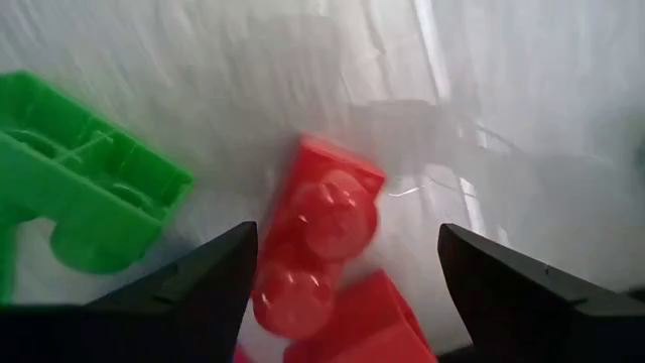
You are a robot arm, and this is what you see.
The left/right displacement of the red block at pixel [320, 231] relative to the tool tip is 1.1 centimeters left.
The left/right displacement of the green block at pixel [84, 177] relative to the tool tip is 7.9 centimeters left.
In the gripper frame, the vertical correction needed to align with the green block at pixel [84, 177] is 2.4 centimeters up.
